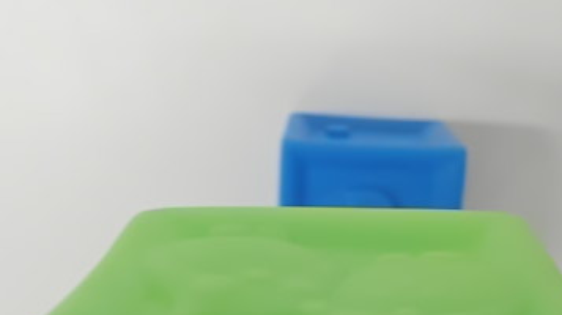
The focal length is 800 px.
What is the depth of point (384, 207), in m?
0.238
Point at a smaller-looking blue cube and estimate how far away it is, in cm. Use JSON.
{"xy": [372, 161], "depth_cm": 22.9}
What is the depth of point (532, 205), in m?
0.284
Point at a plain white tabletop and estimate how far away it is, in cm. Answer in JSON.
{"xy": [13, 95], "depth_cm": 27.3}
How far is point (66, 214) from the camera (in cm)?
28.5
